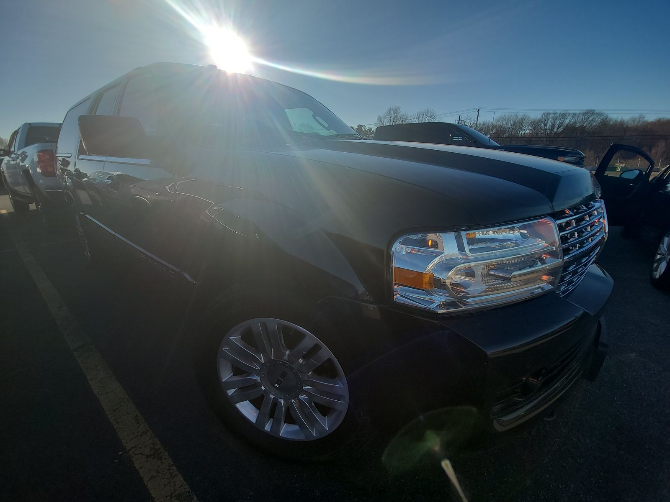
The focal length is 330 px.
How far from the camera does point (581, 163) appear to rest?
5883 millimetres

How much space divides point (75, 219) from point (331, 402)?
14.4 feet

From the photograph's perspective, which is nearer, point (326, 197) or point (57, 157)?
point (326, 197)

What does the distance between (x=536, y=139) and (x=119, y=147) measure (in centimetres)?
4385

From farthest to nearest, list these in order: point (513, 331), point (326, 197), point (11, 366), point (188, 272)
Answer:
point (11, 366)
point (188, 272)
point (326, 197)
point (513, 331)

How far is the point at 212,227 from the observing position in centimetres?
171

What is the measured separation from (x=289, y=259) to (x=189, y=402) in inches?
52.2

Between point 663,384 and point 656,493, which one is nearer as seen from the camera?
point 656,493

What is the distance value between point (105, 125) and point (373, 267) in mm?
1989

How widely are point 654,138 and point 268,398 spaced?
5616 cm

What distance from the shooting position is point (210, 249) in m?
1.75

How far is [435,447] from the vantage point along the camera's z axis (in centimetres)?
133

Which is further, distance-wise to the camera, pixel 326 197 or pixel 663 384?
pixel 663 384

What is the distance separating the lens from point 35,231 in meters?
6.36

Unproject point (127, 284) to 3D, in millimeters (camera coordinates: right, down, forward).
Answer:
(-2321, 372, 3715)

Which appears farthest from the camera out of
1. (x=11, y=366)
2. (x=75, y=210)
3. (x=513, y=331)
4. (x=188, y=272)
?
(x=75, y=210)

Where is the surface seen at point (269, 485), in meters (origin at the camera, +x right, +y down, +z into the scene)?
(-0.30, 1.09, 1.54)

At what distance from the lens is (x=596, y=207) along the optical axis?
65.3 inches

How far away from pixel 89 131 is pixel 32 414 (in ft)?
5.68

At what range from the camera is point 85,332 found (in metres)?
2.80

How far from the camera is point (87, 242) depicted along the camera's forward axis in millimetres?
3986

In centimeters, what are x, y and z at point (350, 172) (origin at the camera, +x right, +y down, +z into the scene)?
(7, -34, 145)

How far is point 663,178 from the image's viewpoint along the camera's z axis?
434 centimetres
